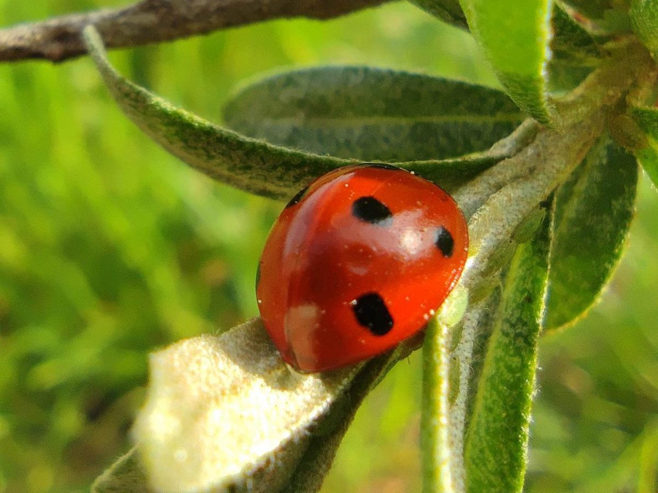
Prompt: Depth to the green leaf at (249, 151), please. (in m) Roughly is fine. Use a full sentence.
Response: The depth of the green leaf at (249, 151) is 0.03 m.

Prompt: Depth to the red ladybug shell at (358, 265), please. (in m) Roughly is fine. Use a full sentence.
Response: The depth of the red ladybug shell at (358, 265) is 0.03 m.

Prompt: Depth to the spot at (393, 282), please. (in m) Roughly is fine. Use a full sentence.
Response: The depth of the spot at (393, 282) is 0.03 m.

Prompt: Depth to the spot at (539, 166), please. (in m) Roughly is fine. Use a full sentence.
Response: The depth of the spot at (539, 166) is 0.03 m.

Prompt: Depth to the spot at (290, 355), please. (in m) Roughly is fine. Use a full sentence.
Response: The depth of the spot at (290, 355) is 0.03 m.

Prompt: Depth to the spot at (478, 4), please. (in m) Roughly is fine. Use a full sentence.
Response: The depth of the spot at (478, 4) is 0.02 m.

